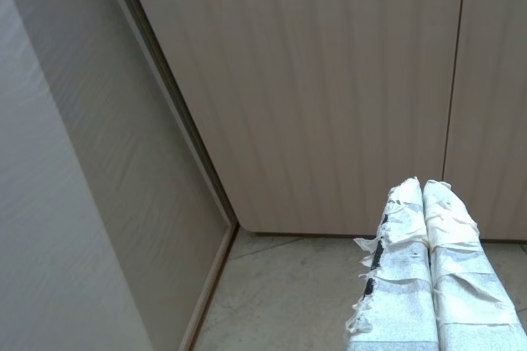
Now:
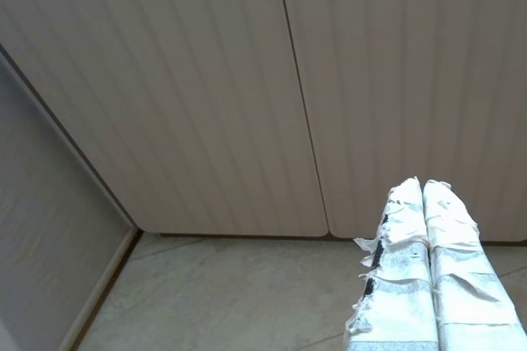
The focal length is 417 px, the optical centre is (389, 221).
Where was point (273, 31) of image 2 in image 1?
[442, 29]
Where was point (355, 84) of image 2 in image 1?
[509, 83]
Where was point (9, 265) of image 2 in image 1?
[147, 264]
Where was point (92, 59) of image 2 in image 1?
[245, 57]
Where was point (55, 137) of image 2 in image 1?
[179, 135]
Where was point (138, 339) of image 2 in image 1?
[252, 339]
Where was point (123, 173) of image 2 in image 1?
[241, 172]
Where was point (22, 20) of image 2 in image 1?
[186, 18]
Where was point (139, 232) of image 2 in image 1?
[236, 231]
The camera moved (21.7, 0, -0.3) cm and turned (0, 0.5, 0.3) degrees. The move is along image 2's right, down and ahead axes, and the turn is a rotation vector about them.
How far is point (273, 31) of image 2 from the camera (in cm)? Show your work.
In image 1: (442, 29)
Lens distortion: small
Without the rotation = (442, 29) rotated by (0, -0.5, -0.3) degrees = (437, 29)
Disparity in x = 437 - 273 = 164 px
Pixels from centre = 437 - 389 = 48 px
Depth = (focal length * move right - pixels from centre * move ahead) / disparity = (417 * 21.7 - 48 * (-0.3)) / 164 = (9048.9 - (-14.4)) / 164 = 9063.3 / 164 = 55.3 cm
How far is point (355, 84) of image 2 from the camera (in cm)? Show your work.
In image 1: (509, 83)
Lens distortion: small
Without the rotation = (509, 83) rotated by (0, -0.5, -0.3) degrees = (504, 83)
Disparity in x = 504 - 355 = 149 px
Pixels from centre = 504 - 389 = 115 px
Depth = (focal length * move right - pixels from centre * move ahead) / disparity = (417 * 21.7 - 115 * (-0.3)) / 149 = (9048.9 - (-34.5)) / 149 = 9083.4 / 149 = 61.0 cm
